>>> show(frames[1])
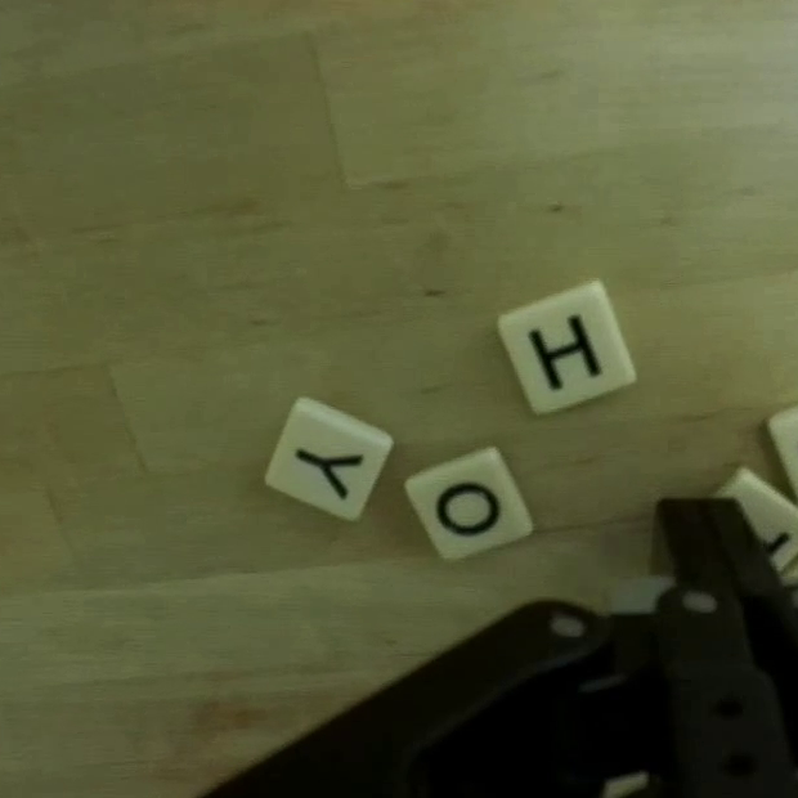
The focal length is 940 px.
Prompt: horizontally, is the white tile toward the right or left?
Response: right

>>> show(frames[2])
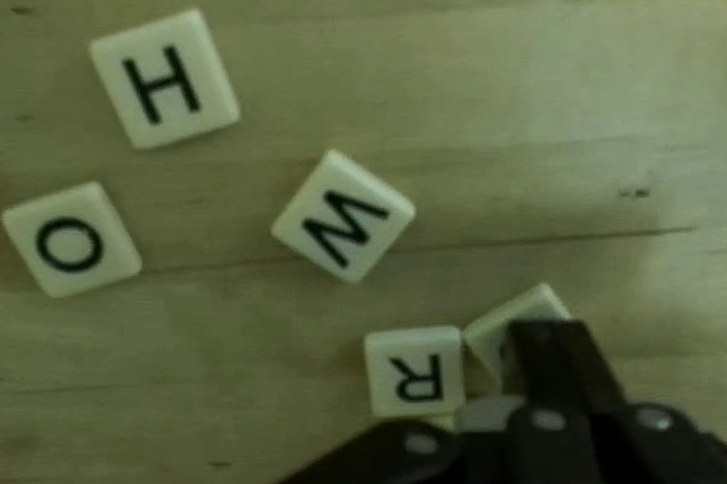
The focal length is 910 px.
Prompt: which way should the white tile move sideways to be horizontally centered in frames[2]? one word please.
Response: right

